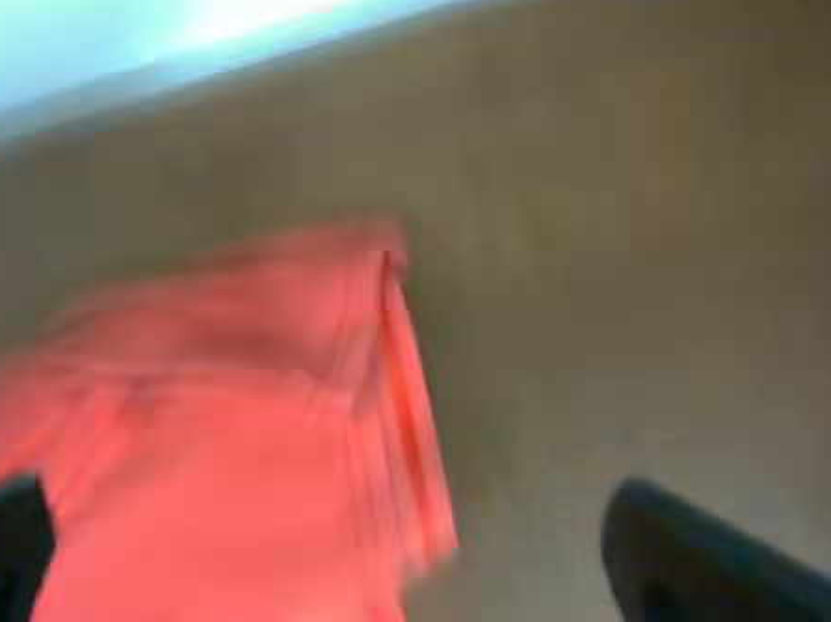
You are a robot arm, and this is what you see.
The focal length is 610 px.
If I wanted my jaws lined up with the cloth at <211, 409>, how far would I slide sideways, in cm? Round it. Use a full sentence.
The left-right offset of the cloth at <211, 409> with respect to the end effector is 6 centimetres left.
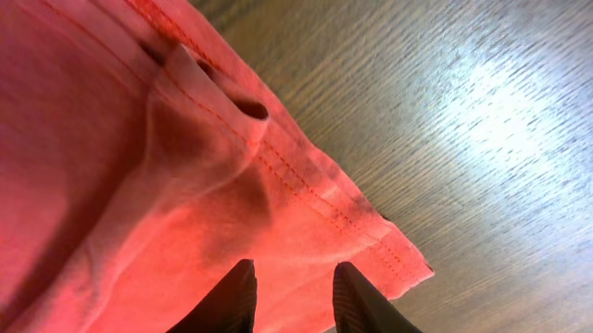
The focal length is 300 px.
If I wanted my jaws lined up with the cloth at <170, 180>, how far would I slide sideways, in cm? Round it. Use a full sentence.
The left-right offset of the cloth at <170, 180> with respect to the end effector is 5 centimetres left.
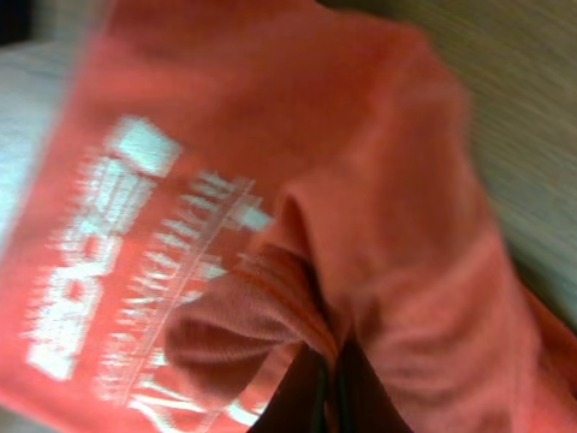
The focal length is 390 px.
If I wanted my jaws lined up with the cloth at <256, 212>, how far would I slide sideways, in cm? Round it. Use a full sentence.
The left-right offset of the cloth at <256, 212> with respect to the end effector is 2 centimetres left.
